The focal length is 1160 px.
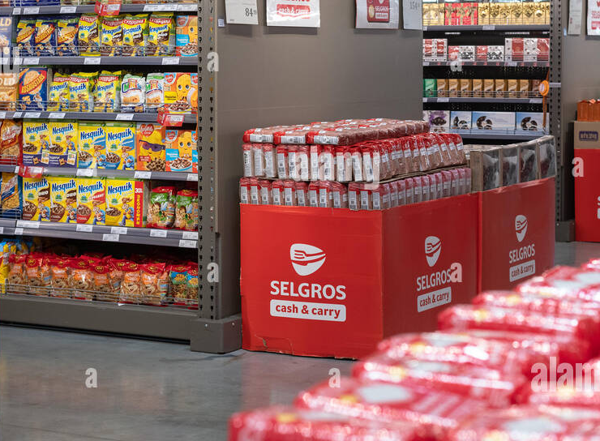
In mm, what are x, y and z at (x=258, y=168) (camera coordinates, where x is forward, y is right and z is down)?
(5956, -214, -269)

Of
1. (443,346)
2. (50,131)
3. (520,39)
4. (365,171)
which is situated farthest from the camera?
(520,39)

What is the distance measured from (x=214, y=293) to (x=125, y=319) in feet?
2.22

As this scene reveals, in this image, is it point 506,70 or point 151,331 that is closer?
point 151,331

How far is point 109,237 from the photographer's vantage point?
6.47 metres

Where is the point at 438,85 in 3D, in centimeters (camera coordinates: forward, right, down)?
(981, 118, -115)

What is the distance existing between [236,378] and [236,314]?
2.32 feet

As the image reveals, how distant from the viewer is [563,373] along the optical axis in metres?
1.75

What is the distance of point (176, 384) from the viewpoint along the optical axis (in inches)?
215

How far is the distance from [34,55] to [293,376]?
2.55 metres

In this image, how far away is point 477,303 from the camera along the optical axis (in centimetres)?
208

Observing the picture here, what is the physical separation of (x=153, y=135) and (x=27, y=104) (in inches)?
36.4

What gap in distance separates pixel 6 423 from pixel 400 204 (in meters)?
2.18

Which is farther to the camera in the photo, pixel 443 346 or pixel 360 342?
pixel 360 342

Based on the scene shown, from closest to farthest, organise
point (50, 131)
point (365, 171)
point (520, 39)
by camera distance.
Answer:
point (365, 171) → point (50, 131) → point (520, 39)

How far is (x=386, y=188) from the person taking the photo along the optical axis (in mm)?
5695

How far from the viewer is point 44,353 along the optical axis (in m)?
6.15

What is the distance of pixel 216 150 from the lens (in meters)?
5.97

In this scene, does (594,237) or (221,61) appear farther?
(594,237)

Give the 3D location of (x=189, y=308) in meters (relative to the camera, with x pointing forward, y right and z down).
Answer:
(6.35, -0.60, 0.48)

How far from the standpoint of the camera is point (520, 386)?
64.6 inches

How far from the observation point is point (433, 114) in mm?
9873

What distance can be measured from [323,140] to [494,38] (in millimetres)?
4702
